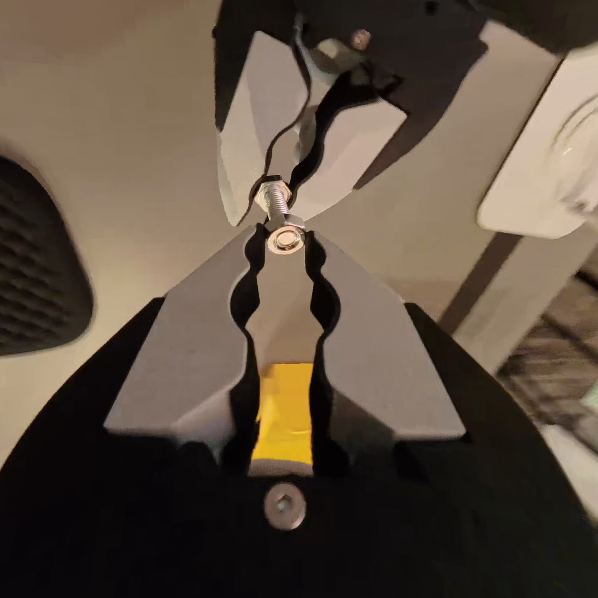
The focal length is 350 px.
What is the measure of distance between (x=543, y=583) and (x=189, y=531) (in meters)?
0.04

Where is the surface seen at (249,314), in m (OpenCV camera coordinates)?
(-0.016, 0.004, 0.108)

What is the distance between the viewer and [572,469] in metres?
1.44

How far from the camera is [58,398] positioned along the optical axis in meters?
0.07

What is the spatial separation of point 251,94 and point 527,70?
1.006 feet

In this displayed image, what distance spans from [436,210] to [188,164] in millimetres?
258

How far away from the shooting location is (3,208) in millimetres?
237

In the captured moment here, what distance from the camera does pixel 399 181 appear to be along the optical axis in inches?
13.19

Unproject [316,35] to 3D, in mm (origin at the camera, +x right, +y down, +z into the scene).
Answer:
(6, -93, 113)

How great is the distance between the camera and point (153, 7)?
0.20 metres

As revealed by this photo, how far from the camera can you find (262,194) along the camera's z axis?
6.31 inches

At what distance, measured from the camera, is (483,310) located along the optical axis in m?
0.51

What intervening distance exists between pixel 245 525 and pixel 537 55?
405mm

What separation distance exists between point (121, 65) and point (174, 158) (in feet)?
0.23

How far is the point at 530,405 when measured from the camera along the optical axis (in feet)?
11.93

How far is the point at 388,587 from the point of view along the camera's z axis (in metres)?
0.05

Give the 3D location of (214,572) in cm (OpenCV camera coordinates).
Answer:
(-1.1, 3.4, 4.6)
